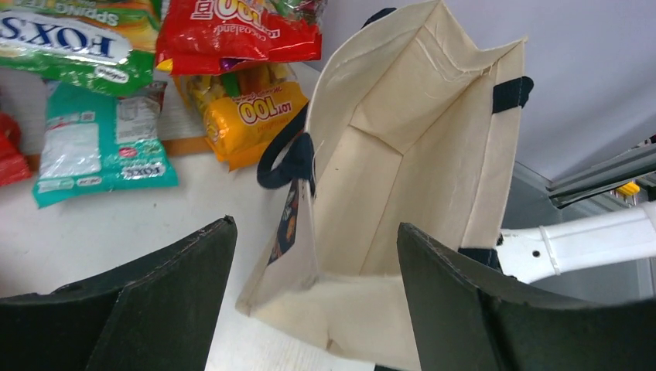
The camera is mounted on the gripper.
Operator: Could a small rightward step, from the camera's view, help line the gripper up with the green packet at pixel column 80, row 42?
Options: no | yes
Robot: no
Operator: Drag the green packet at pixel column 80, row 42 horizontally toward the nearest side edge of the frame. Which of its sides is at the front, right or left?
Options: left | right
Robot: left
